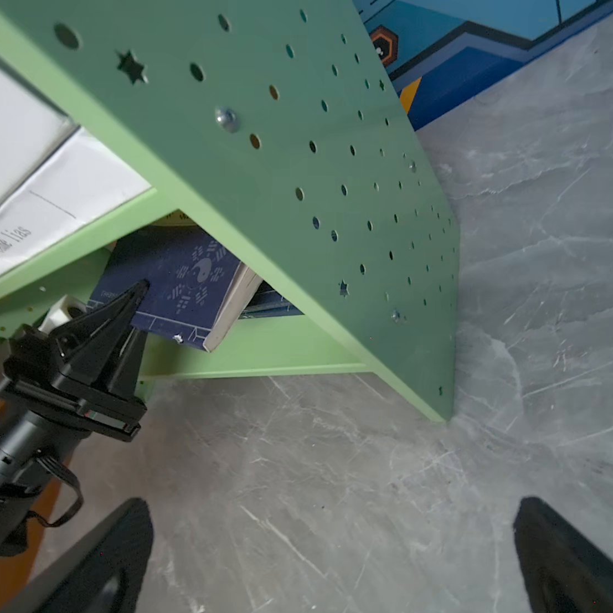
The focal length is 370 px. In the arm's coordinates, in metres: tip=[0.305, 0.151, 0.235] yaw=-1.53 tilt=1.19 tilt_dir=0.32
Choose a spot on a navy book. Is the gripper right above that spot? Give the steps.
Navy book: pixel (191, 276)
Spot straight below the gripper: (525, 564)
Gap right in the image ≈ -0.134 m
Gap up in the image ≈ 0.159 m
Image right, in the arm's axes = (cos(yaw), sin(yaw)) = (cos(-1.53), sin(-1.53)) = (0.041, -0.999)
Image up, in the arm's axes = (-sin(yaw), cos(yaw)) = (0.999, 0.041)
Move = gap right · image right + gap up · image up = -0.134 · (0.041, -0.999) + 0.159 · (0.999, 0.041) = (0.153, 0.140) m
Goal = tip + move = (0.305, 0.151) + (0.153, 0.140) = (0.458, 0.291) m
Distance to move = √(0.153² + 0.140²) = 0.207 m
Lined up (within 0.02 m)? 0.207 ≥ 0.02, so no
